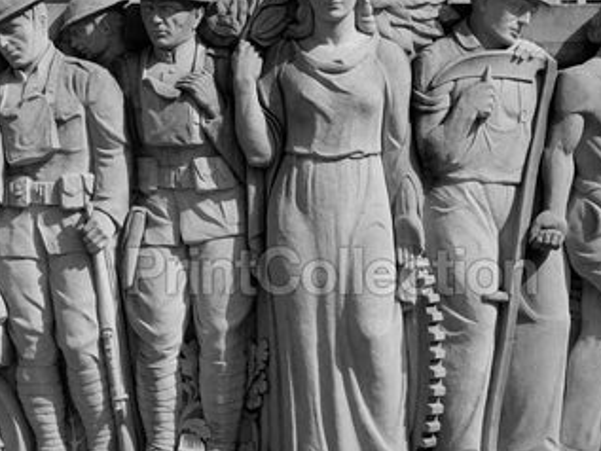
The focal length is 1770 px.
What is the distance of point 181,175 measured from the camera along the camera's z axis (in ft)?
39.7

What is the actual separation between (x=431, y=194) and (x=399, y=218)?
297 millimetres

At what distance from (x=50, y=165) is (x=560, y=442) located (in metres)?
4.00

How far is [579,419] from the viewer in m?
12.2

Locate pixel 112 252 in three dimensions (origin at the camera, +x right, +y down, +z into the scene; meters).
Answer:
(-1.29, 0.19, 12.17)

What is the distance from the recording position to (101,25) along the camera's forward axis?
40.4ft

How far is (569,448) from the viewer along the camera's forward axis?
12261mm

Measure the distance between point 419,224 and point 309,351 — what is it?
1.14 metres

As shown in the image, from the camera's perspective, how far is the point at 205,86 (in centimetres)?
1205

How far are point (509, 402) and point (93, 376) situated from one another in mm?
2863

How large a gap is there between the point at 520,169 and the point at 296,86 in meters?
1.65

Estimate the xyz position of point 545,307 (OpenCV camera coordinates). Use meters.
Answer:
(1.68, 0.57, 12.17)

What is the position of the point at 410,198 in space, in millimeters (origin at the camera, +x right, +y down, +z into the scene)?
(749, -187, 12059)

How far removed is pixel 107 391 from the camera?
12208mm

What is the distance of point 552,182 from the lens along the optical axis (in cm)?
1214

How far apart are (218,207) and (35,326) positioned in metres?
1.50

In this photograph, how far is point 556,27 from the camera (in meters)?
12.5

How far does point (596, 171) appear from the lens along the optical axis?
40.0ft
